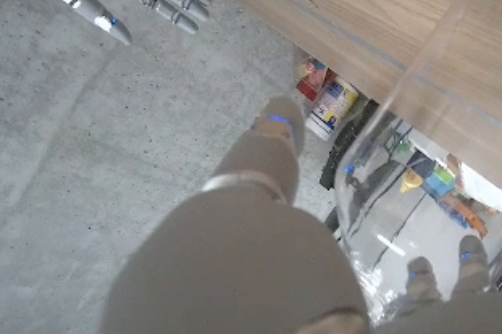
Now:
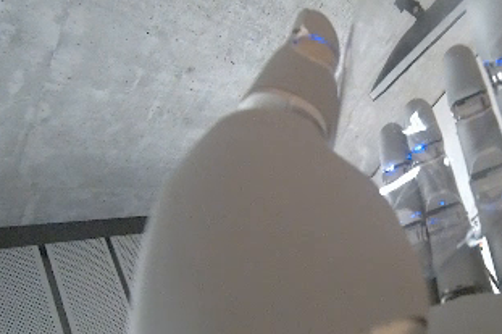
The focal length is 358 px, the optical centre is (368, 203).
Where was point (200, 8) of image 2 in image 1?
[146, 202]
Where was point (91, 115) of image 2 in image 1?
[11, 314]
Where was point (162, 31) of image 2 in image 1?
[104, 225]
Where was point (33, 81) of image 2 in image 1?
out of view
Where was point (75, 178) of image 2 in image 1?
out of view
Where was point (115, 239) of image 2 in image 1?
out of view
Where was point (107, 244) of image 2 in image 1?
out of view
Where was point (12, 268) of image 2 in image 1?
out of view
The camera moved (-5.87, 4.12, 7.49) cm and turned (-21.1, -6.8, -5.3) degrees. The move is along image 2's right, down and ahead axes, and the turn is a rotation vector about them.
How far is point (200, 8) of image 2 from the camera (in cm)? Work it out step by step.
Match in image 1: (146, 202)
Lens distortion: small, but non-square pixels can throw off triangulation
Depth by eye ≈ 104.7 cm
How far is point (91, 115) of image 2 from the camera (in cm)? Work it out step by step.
Match in image 1: (11, 314)
Lens distortion: small, but non-square pixels can throw off triangulation
Depth by eye ≈ 110.8 cm
